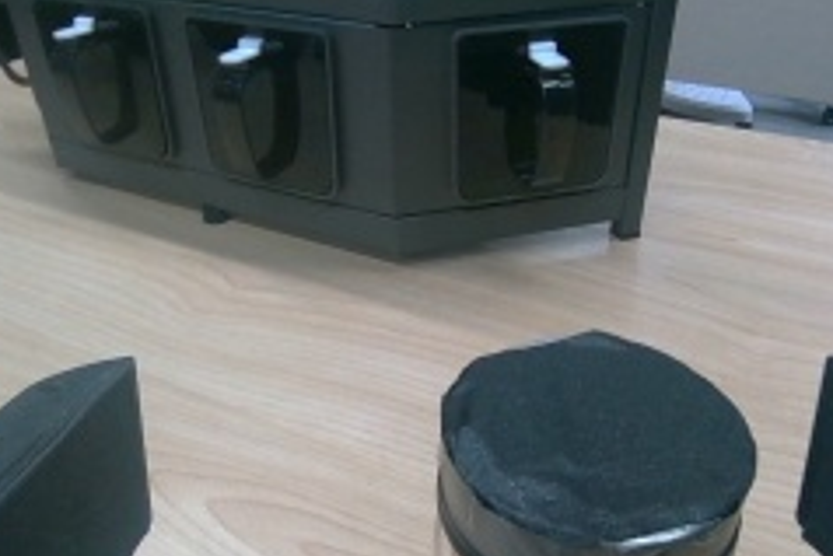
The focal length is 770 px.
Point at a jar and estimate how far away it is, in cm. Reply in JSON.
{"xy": [596, 445], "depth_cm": 12.5}
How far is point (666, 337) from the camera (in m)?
0.33
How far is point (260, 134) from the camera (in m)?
0.36
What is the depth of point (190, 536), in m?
0.24
